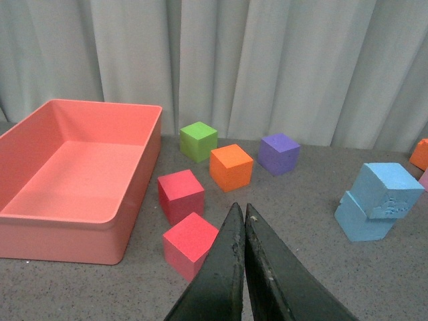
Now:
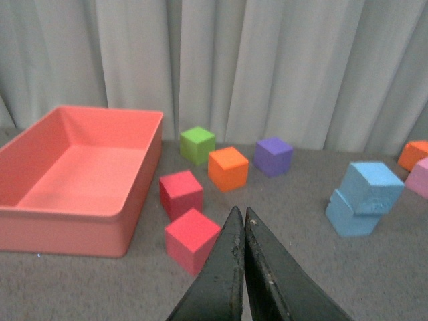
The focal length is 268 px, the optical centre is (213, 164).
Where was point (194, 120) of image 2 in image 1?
[195, 115]
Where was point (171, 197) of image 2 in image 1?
[170, 199]
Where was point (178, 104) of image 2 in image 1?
[179, 98]
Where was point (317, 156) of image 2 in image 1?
[324, 153]
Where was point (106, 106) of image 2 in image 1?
[102, 100]
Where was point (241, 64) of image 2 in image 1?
[245, 55]
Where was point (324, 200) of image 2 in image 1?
[333, 202]
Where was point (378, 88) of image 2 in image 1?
[391, 82]
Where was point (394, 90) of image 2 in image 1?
[408, 84]
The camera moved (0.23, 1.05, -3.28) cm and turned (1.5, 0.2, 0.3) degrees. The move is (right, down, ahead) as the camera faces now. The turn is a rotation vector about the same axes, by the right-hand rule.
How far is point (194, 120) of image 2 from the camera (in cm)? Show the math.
In image 1: (195, 115)
Lens distortion: small
Without the rotation = (195, 115) rotated by (-1.5, -0.2, -0.3) degrees = (194, 122)
Parallax in y = 122 - 120 = 2 px, too small to triangulate
Depth ≈ 68.1 cm
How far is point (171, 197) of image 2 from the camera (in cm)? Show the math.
In image 1: (170, 199)
Lens distortion: small
Without the rotation = (170, 199) rotated by (-1.5, -0.2, -0.3) degrees = (169, 206)
Parallax in y = 206 - 197 = 9 px, too small to triangulate
Depth ≈ 43.5 cm
